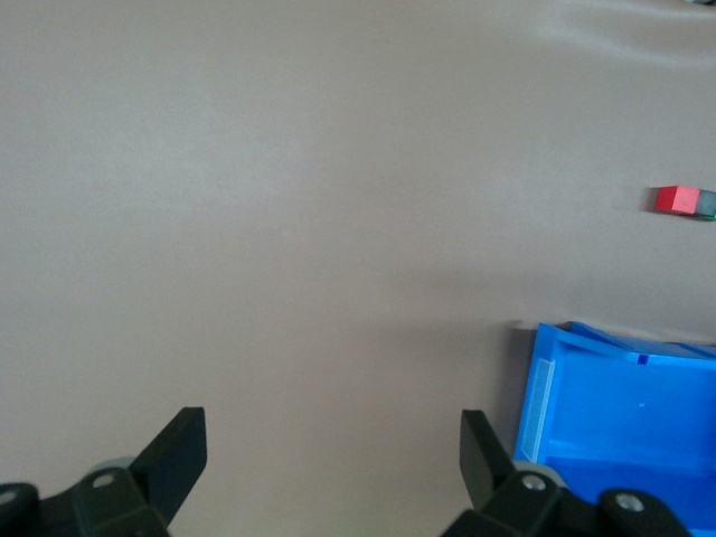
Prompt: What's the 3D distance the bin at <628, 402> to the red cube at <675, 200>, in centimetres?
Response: 31.3 centimetres

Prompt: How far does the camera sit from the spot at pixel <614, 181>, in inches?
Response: 25.2 inches

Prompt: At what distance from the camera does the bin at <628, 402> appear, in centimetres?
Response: 67.5 centimetres

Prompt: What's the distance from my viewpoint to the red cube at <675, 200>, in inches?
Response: 24.0 inches

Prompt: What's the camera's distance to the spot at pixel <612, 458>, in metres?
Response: 0.685 metres

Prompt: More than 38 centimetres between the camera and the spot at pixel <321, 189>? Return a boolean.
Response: True

